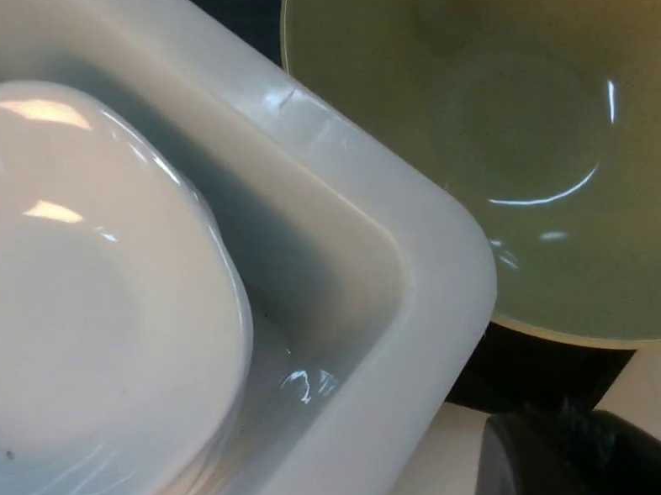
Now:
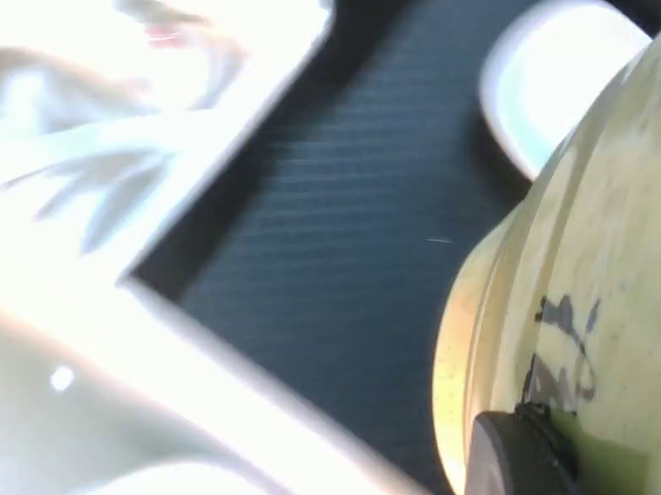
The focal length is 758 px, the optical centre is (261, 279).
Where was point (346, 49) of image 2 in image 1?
out of view
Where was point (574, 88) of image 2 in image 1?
out of view
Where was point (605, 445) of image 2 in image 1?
on the gripper
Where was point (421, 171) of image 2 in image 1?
out of view
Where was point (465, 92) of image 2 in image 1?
out of view
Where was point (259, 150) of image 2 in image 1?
out of view
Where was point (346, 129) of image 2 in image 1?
out of view
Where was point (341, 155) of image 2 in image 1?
out of view
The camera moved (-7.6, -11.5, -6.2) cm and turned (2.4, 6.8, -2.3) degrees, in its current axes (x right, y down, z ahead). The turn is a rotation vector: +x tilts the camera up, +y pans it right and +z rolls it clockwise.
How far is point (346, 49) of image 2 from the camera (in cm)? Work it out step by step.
In image 1: out of view, so can't triangulate
Depth ≈ 49.9 cm
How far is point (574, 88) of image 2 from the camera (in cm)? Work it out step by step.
In image 1: out of view, so can't triangulate
Depth ≈ 49.5 cm
